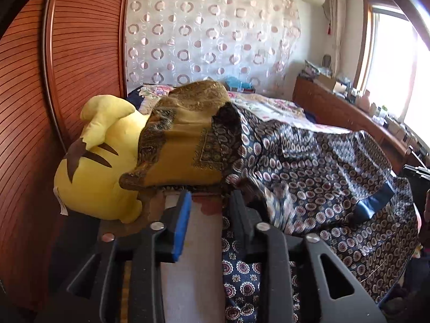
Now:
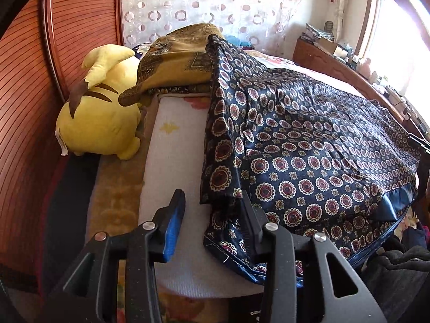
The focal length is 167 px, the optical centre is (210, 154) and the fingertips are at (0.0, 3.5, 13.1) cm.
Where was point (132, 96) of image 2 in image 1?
[133, 185]
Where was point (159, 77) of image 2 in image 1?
[164, 172]
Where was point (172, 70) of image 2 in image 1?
[177, 163]
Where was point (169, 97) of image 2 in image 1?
[175, 194]
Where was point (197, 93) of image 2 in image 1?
[206, 192]
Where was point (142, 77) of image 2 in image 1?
[143, 156]
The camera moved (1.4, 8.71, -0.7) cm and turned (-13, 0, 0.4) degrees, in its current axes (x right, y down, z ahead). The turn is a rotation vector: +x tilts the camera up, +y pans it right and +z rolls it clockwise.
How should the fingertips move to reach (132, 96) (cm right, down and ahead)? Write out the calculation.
In image 1: (133, 185)
Lens distortion: too large to triangulate
Estimated depth ≈ 23.1 cm
Right of the camera ≈ -12.3 cm
Down from the camera ≈ -9.2 cm
Offset = (right, down, depth) - fingertips = (-12.3, -9.2, 23.1) - (0.0, 3.5, 13.1) = (-12.3, -12.7, 10.0) cm
Would the fingertips close on that exact spot? no
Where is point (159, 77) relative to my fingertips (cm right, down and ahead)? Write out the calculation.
In image 1: (164, 172)
Lens distortion: too large to triangulate
Estimated depth ≈ 21.5 cm
Right of the camera ≈ -7.3 cm
Down from the camera ≈ -11.2 cm
Offset = (right, down, depth) - fingertips = (-7.3, -11.2, 21.5) - (0.0, 3.5, 13.1) = (-7.3, -14.7, 8.4) cm
Would the fingertips close on that exact spot? no
